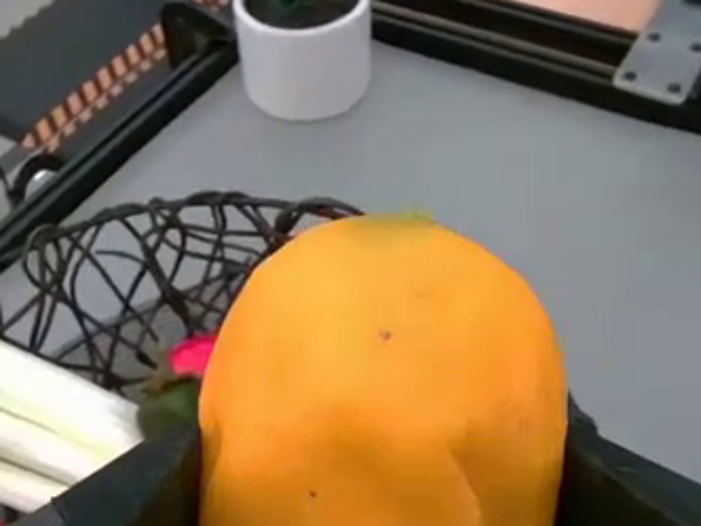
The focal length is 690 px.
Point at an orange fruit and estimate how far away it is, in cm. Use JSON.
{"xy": [383, 455], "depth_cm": 8.0}
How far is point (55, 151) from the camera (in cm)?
187.9
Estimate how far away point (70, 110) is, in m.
1.977
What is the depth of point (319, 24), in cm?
48.4
